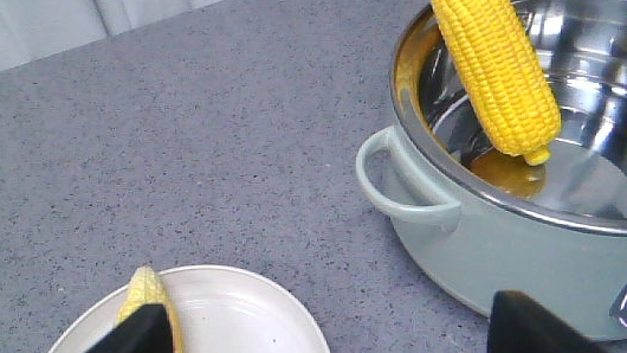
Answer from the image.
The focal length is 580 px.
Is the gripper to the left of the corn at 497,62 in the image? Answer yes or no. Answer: yes
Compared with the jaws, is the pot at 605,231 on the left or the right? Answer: My answer: right.
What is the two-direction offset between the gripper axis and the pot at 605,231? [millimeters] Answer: Move the gripper 136 millimeters right and 53 millimeters down.
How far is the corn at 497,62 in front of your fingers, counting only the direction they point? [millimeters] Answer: Estimated 274 millimeters.
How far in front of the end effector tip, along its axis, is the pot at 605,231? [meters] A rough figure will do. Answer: Still 0.16 meters.
